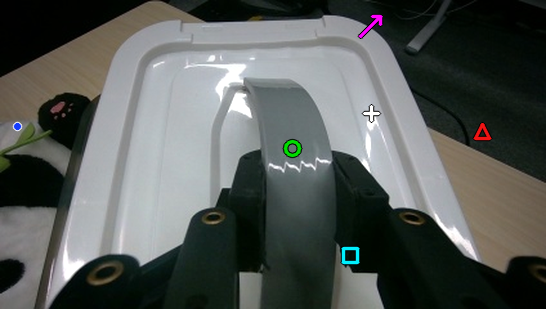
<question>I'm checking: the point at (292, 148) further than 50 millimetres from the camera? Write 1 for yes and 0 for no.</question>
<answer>1</answer>
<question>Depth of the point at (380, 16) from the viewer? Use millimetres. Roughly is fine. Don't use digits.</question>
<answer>one thousand seven hundred sixteen millimetres</answer>
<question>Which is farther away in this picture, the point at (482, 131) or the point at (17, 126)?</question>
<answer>the point at (482, 131)</answer>
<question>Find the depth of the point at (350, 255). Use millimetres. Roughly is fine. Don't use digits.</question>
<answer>seventy-nine millimetres</answer>
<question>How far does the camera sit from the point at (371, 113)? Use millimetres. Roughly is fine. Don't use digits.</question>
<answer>one hundred ninety-eight millimetres</answer>
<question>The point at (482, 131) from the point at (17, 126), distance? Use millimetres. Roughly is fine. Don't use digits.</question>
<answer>one thousand five hundred thirty-five millimetres</answer>
